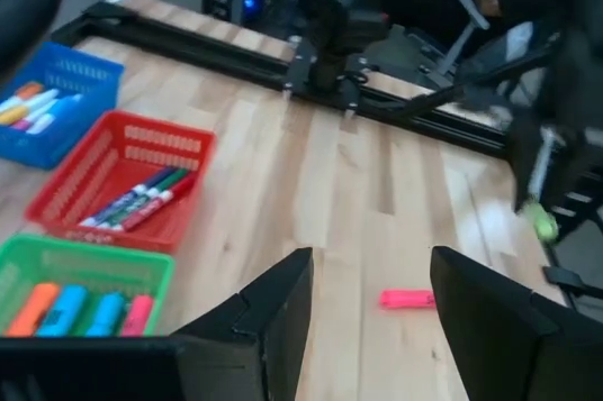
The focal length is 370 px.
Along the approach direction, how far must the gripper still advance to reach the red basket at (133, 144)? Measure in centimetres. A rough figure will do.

29 centimetres.

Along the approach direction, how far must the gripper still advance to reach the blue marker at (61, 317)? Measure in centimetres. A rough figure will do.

12 centimetres.

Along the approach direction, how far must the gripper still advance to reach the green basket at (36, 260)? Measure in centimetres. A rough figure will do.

14 centimetres.

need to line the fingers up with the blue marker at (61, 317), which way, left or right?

Left.

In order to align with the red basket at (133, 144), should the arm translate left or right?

Left!

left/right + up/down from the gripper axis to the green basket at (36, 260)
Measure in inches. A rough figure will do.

9 inches to the left / 3 inches down.

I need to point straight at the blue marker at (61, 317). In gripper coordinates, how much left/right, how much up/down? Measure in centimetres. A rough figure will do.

22 centimetres to the left / 11 centimetres down.

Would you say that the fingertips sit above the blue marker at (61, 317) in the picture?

Yes.

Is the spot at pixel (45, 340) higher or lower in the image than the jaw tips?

Lower.

